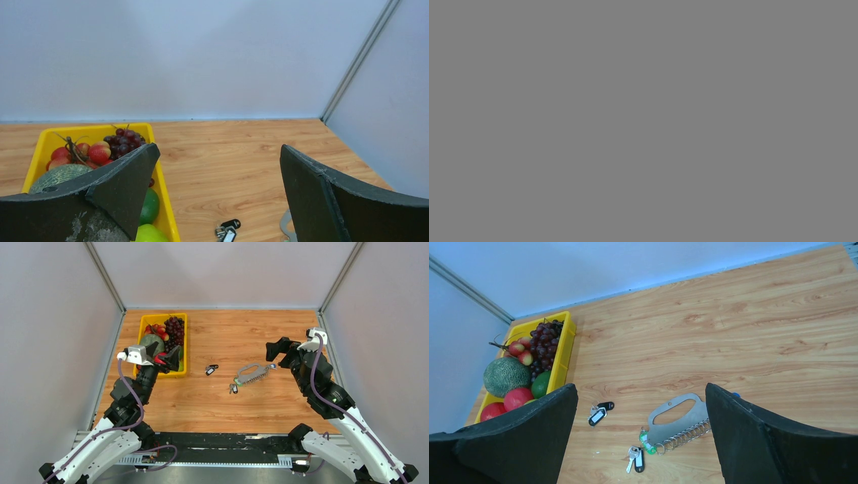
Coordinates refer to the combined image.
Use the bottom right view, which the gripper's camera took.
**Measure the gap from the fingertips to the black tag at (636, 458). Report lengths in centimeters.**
34.8 centimeters

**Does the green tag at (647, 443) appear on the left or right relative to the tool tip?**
right

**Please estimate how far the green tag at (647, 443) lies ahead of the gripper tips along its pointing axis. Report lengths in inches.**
3.1 inches

